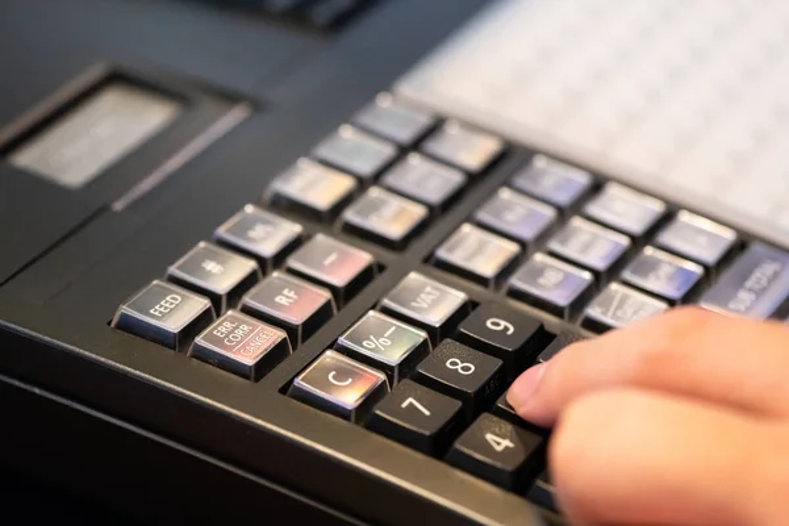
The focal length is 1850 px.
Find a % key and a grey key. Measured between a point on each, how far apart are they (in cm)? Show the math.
% key: at (385, 345), depth: about 35.6 cm
Grey key: at (165, 314), depth: about 36.3 cm
Gap across the image: about 4.4 cm
Depth gap = 36.3 - 35.6 = 0.7 cm
Total distance = sqrt(gap across the image^2 + depth gap^2) = sqrt(4.4^2 + 0.7^2) = 4.5 cm
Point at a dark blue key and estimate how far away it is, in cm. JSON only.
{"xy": [697, 239], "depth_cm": 38.9}
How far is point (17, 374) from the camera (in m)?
0.370
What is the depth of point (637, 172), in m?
0.410
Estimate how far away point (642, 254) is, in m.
0.384
